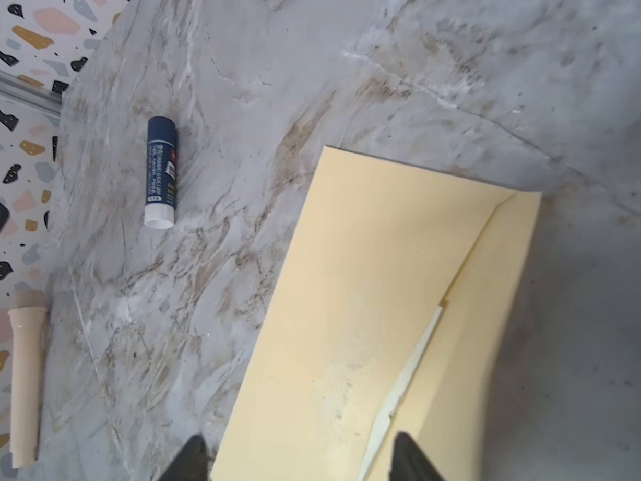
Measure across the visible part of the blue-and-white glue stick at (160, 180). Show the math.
Real span ≈ 10.1 cm
Opposite edges: (159, 229), (163, 117)
Span in the image = sqrt((163 - 159)^2 + (229 - 117)^2) = 112 px
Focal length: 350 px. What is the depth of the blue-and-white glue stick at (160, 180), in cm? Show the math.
Distance = focal length * real span / span in the image = 350 * 10.1 / 112 = 31.6 cm
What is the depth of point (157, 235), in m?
0.347
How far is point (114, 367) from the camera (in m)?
0.371
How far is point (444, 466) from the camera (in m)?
0.145
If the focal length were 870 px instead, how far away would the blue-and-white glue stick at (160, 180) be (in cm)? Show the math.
Distance = focal length * real span / span in the image = 870 * 10.1 / 112 = 78.5 cm
